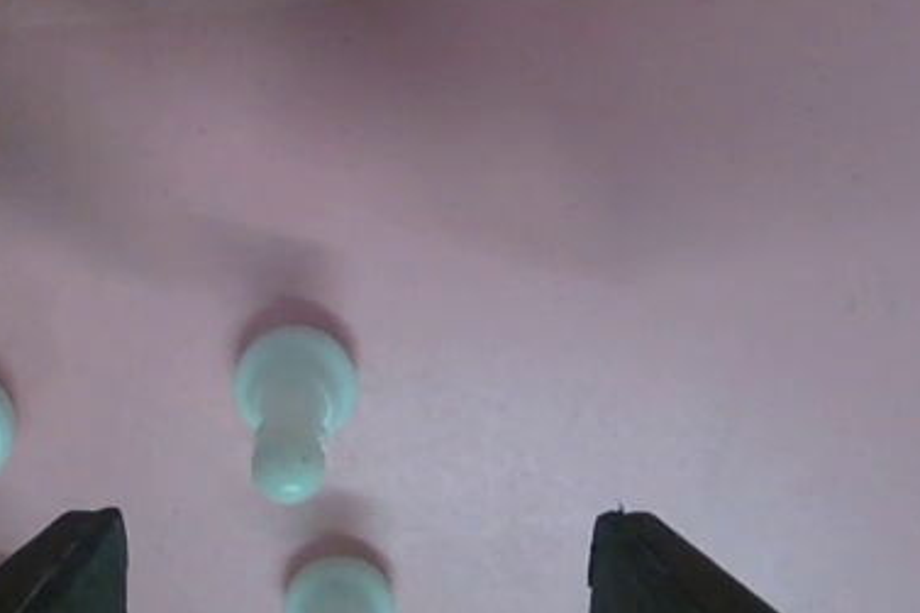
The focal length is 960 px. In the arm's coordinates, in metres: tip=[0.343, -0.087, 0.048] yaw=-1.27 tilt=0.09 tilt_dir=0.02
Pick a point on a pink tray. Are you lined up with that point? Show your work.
Pink tray: at (713, 211)
Going straight down, the gripper lands at: (355, 412)
Gap right in the picture ≈ 0.044 m
Gap up in the picture ≈ 0.026 m
Picture right, in the arm's axes = (cos(yaw), sin(yaw)) = (cos(-1.27), sin(-1.27)) = (0.296, -0.955)
Picture up, in the arm's axes = (-sin(yaw), cos(yaw)) = (0.955, 0.296)
Move = gap right × picture right + gap up × picture up = 0.044 × (0.296, -0.955) + 0.026 × (0.955, 0.296) = (0.038, -0.034) m
Target = tip + move = (0.343, -0.087) + (0.038, -0.034) = (0.381, -0.121) m
Length of the move = √(0.038² + (-0.034)²) = 0.051 m
Lined up (within 0.02 m)? 0.051 ≥ 0.02, so no
